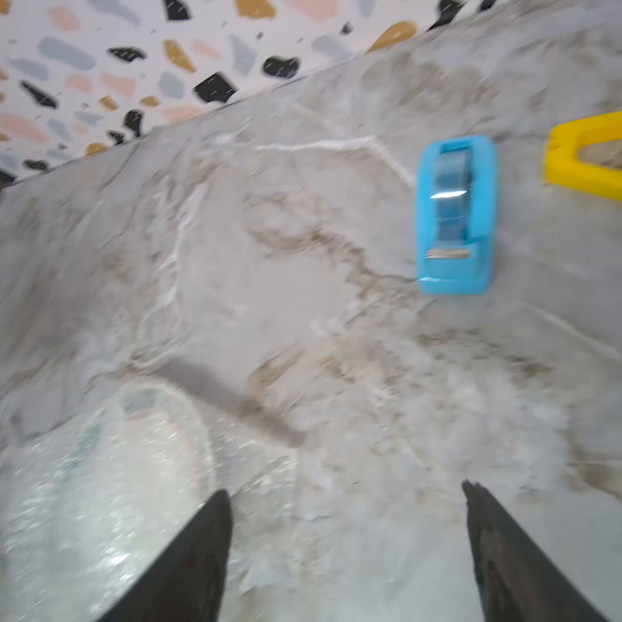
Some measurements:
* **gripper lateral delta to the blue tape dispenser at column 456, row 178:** Right 66mm
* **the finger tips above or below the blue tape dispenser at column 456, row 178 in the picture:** Below
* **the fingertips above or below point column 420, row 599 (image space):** Above
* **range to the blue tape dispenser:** 226mm
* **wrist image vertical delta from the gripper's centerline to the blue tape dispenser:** Up 58mm
